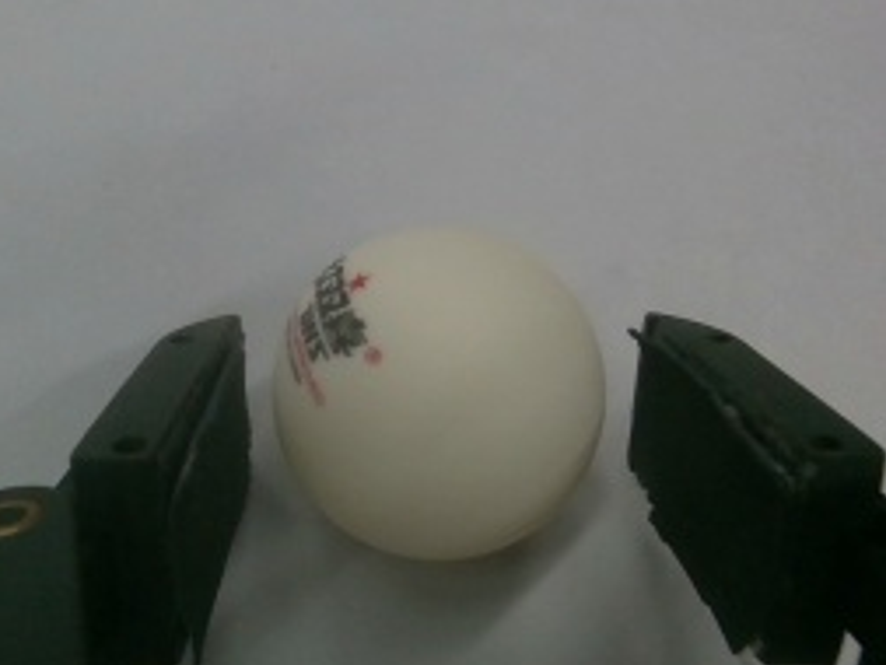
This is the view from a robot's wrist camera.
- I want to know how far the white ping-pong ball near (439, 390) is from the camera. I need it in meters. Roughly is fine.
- 0.08 meters
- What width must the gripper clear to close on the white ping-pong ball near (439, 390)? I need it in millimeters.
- 37 millimeters
